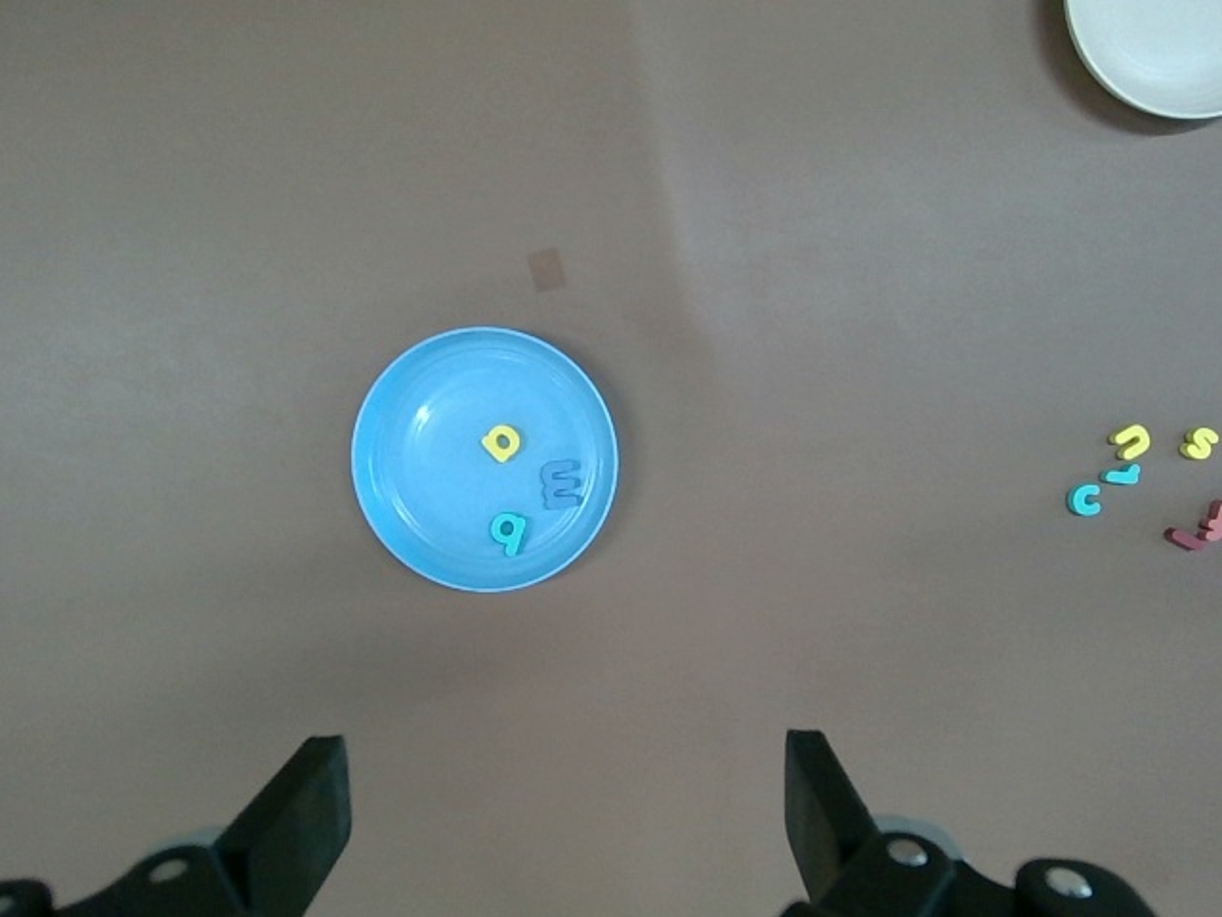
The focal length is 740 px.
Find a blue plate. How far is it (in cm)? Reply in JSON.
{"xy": [485, 457], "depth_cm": 56.9}
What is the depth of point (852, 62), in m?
0.545
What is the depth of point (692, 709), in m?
0.599
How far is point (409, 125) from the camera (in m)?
0.545
